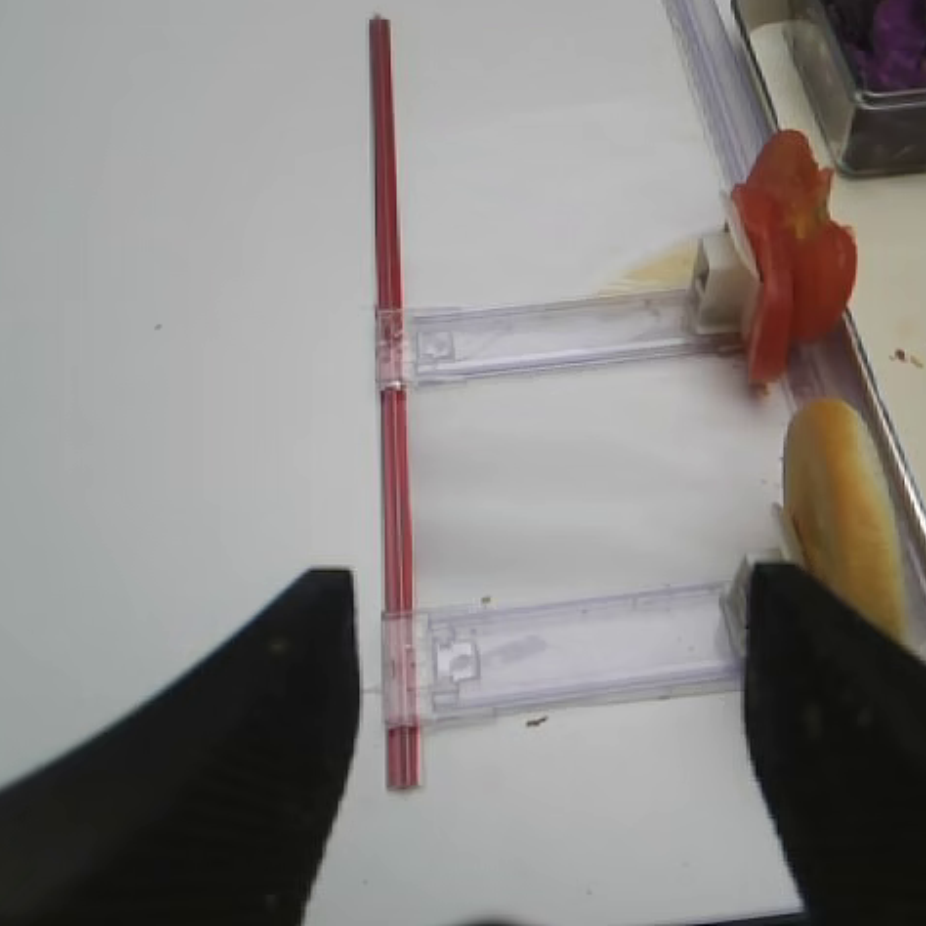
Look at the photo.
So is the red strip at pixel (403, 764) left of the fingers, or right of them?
Hmm, left.
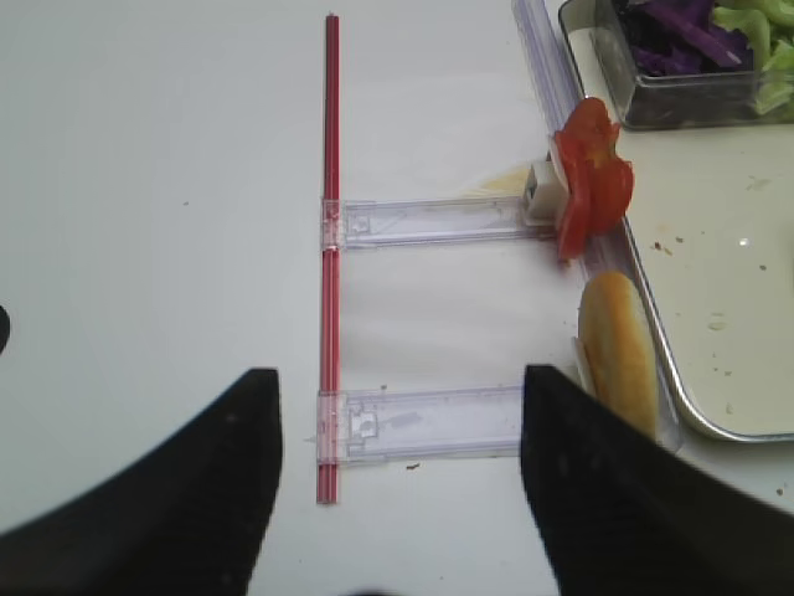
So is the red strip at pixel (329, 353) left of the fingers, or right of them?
Hmm, left.
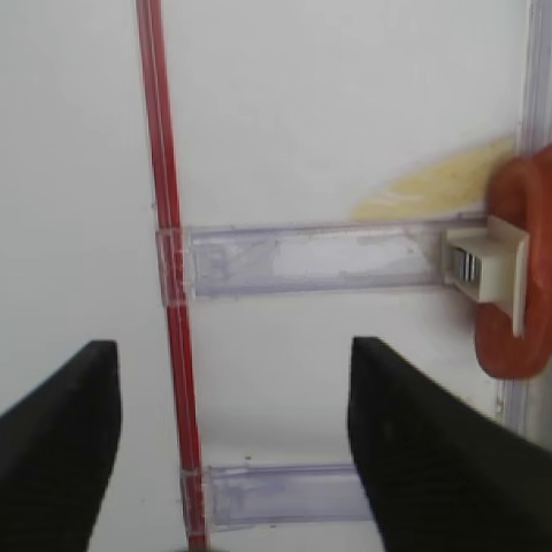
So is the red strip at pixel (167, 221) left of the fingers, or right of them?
Hmm, left.
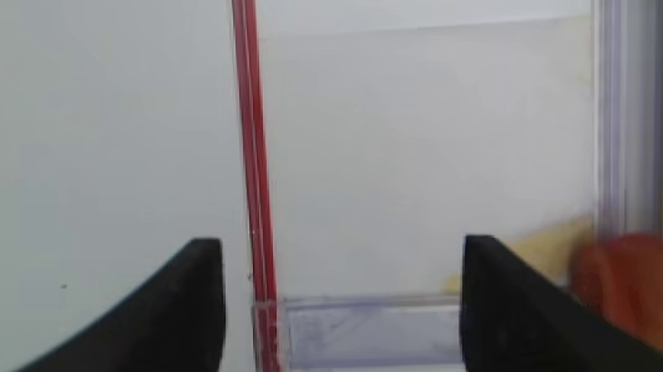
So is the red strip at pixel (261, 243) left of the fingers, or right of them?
Hmm, left.
